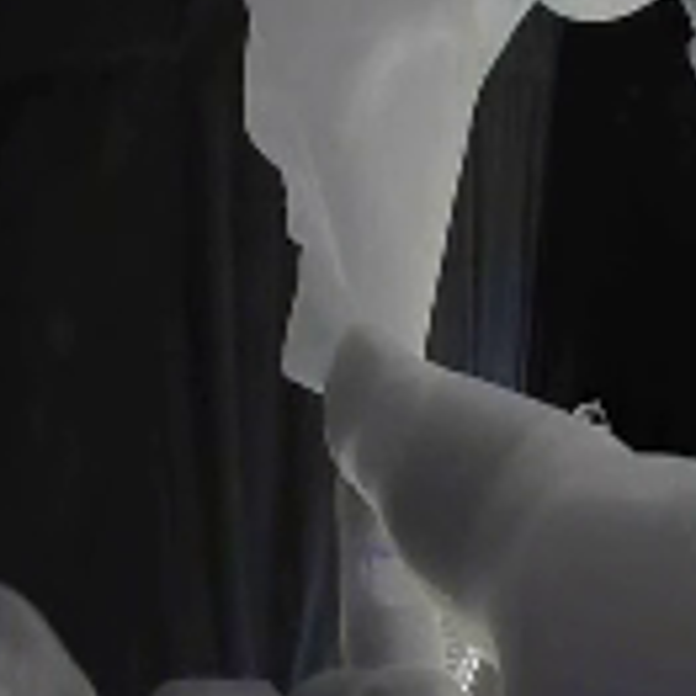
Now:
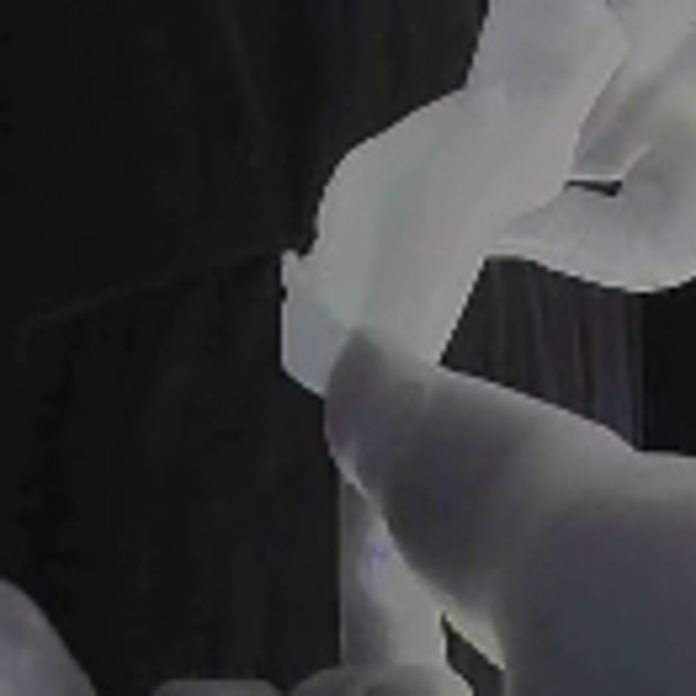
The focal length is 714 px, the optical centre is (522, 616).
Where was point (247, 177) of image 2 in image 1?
out of view
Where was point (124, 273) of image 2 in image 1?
out of view
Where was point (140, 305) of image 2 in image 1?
out of view
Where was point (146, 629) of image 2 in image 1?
out of view
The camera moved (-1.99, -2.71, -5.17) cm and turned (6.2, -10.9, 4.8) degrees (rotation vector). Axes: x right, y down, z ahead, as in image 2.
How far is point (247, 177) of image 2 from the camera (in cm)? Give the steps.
Same point in image 1: out of view, so can't triangulate
Depth ≈ 80.0 cm
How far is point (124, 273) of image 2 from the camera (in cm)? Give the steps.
Same point in image 1: out of view, so can't triangulate
Depth ≈ 65.5 cm
